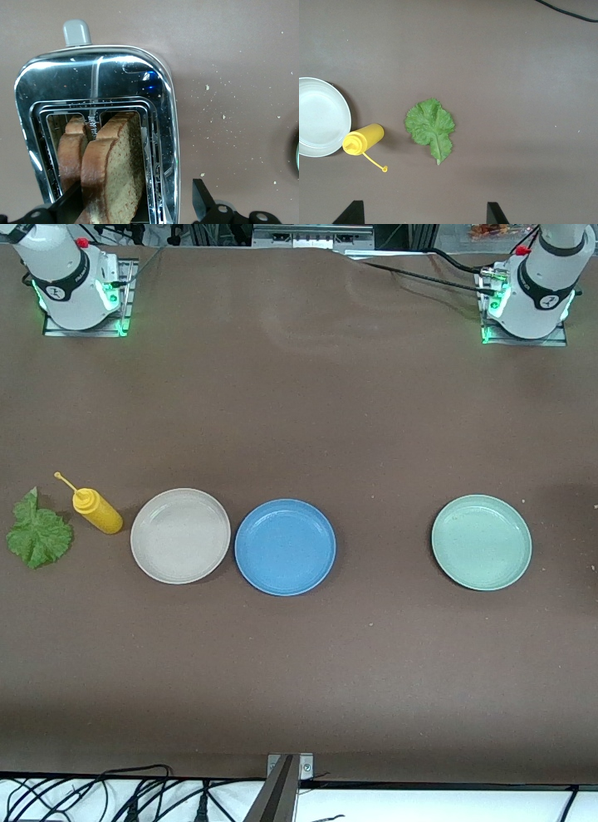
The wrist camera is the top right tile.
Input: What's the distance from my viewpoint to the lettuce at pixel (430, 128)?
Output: 528 mm from the camera.
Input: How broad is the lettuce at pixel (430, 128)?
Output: roughly 145 mm
